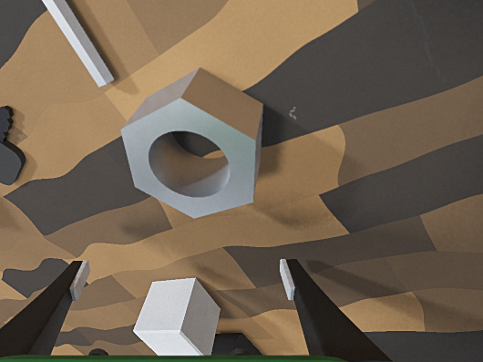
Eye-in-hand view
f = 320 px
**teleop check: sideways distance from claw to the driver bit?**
Left by 3.4 centimeters

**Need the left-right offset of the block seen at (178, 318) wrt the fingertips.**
Left by 0.4 centimeters

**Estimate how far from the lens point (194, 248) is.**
15.2 centimeters

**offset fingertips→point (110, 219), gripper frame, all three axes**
Left by 3.7 centimeters, up by 0.4 centimeters, forward by 2.6 centimeters

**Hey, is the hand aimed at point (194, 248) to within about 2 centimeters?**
Yes

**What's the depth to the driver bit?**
9.2 centimeters

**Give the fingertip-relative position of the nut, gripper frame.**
Right by 0.1 centimeters, up by 4.5 centimeters, back by 0.5 centimeters

